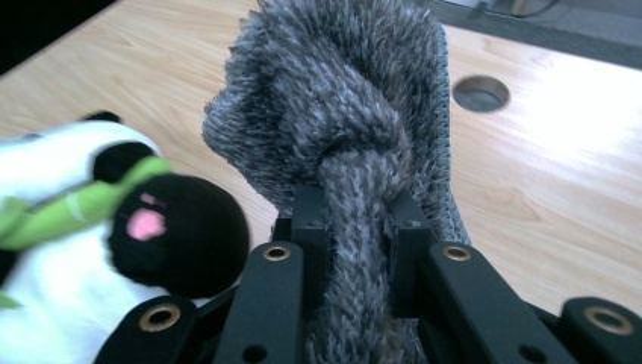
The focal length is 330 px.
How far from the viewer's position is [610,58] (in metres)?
1.149

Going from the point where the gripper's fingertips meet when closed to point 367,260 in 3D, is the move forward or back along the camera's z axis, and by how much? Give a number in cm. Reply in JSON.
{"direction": "back", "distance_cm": 3.5}

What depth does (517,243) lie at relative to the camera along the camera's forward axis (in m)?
0.227

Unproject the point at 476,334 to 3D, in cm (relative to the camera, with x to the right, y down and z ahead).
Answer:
(2.4, 2.3, 5.0)

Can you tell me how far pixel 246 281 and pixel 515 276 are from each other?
21.4 cm

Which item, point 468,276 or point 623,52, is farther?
point 623,52

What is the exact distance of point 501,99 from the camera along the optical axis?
0.298 m

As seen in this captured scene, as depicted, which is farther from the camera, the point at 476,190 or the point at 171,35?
the point at 171,35

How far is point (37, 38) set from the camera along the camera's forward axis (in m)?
0.498

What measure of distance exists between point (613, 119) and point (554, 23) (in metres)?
1.351

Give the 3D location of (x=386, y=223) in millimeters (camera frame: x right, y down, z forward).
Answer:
(16, 10, 81)

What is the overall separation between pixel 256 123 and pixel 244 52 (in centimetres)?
2.0

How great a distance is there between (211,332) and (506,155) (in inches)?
10.61

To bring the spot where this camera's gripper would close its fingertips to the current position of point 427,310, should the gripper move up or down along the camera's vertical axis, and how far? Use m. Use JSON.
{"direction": "down", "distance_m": 0.021}

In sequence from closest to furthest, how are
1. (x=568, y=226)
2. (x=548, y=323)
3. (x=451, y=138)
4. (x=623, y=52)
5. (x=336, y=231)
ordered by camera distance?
(x=548, y=323) → (x=336, y=231) → (x=568, y=226) → (x=451, y=138) → (x=623, y=52)

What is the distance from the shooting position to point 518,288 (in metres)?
0.211

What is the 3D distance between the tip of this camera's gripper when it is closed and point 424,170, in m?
0.030

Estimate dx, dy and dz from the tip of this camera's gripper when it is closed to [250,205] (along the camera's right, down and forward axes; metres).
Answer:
(-0.067, 0.013, 0.164)

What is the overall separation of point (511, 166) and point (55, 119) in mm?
479

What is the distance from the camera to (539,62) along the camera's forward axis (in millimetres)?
314

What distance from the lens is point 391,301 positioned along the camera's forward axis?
78 mm

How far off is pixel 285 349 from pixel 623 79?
0.380 m

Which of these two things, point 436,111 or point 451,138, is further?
point 451,138

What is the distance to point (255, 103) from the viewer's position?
0.095 meters

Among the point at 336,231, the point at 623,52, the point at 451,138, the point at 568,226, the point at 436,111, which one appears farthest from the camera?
the point at 623,52

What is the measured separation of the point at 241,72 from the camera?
9.4 cm

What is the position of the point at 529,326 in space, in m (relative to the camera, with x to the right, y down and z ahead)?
(0.032, 0.022, 0.051)
